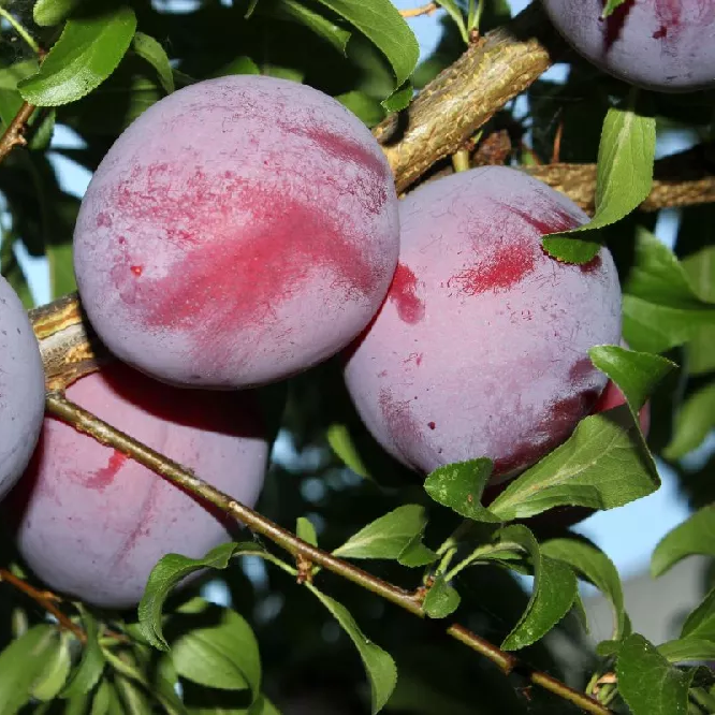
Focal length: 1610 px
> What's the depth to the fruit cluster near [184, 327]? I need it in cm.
29.4cm
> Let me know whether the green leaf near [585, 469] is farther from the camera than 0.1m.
yes
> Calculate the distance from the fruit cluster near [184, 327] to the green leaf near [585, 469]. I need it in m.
0.082m
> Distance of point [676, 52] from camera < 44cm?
yes
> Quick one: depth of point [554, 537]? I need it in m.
0.362m
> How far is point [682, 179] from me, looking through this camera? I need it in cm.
35.6cm
